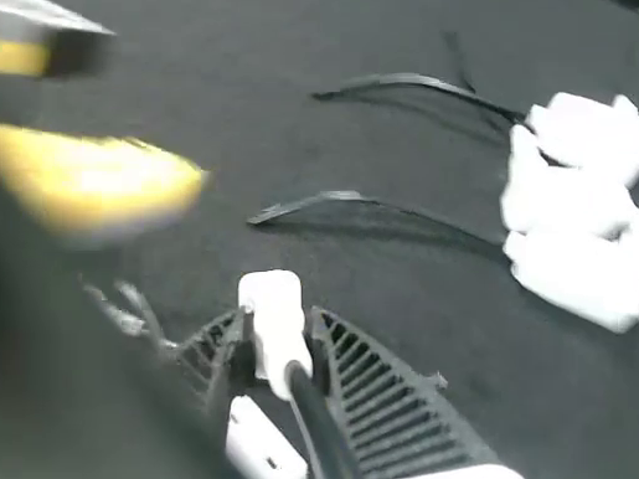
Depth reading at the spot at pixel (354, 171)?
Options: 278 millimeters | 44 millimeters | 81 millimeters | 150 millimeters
278 millimeters
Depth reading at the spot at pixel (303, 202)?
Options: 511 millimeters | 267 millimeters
267 millimeters
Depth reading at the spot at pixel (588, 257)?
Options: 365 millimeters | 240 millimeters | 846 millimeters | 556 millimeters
240 millimeters
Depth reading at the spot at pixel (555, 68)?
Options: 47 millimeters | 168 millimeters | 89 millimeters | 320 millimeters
320 millimeters
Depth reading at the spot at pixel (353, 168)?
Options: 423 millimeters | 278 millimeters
278 millimeters
